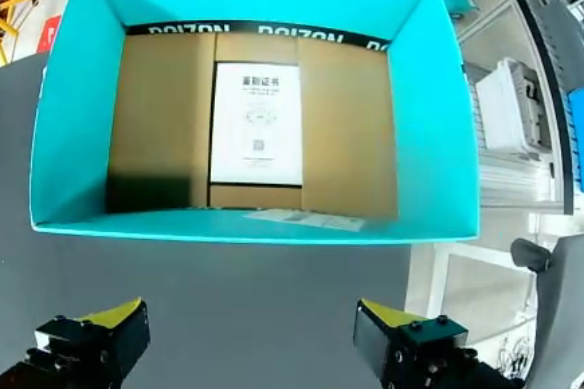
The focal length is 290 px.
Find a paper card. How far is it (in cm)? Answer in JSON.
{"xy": [255, 124], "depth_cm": 34.9}
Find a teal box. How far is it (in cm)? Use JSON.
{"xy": [79, 90], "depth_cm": 25.0}
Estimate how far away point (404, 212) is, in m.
0.33
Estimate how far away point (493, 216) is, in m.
0.56
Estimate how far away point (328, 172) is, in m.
0.35
